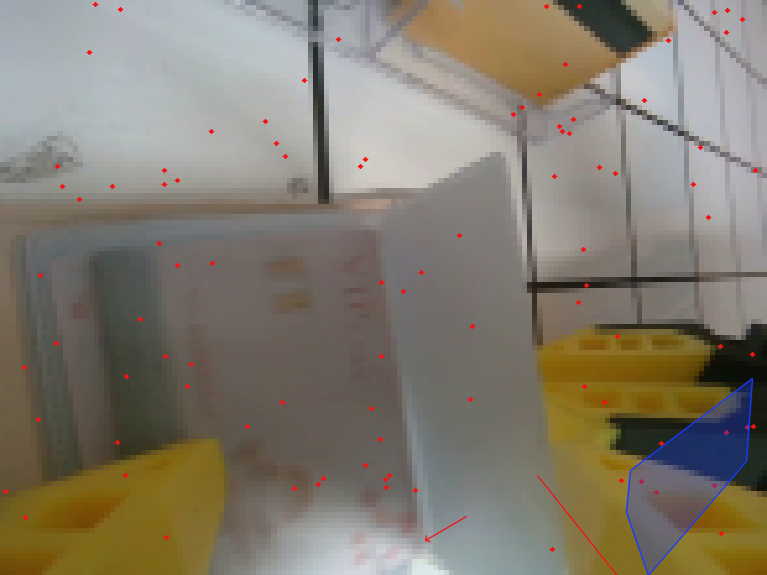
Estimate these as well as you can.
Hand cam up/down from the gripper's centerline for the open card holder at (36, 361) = Up.
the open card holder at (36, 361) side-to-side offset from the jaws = 6.4 centimeters left.
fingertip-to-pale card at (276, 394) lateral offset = 2.6 centimeters left.
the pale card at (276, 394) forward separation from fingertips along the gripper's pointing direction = 1.8 centimeters.
